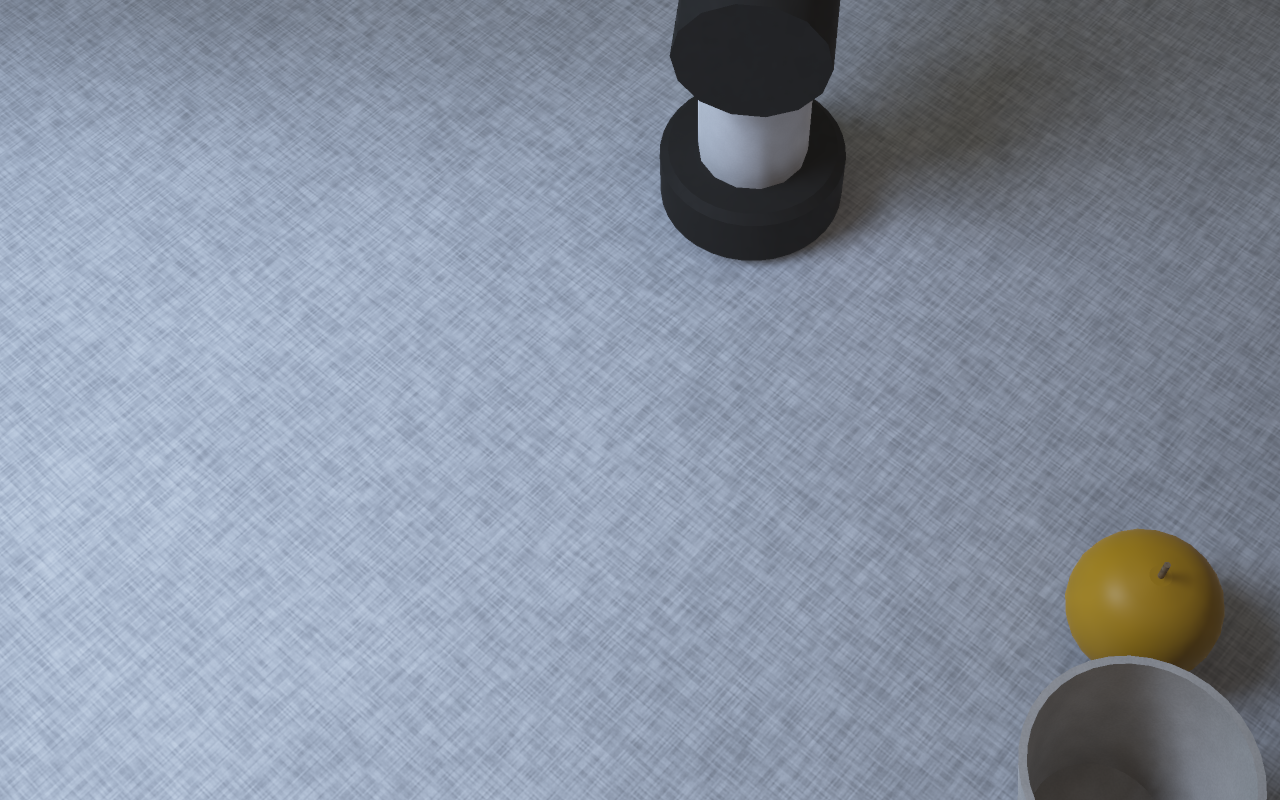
What's the z-distance of point (x=675, y=63) from the camera? [millimetres] ~669 millimeters
Camera-to-point (x=132, y=666) range? [millimetres] ~677 millimeters
Point (x=717, y=600) and point (x=132, y=666): distance? [millimetres] ~244 millimeters
Give me the difference in range between point (x=740, y=249) and point (x=1128, y=787), the first being farther. [millimetres] ~125 millimeters
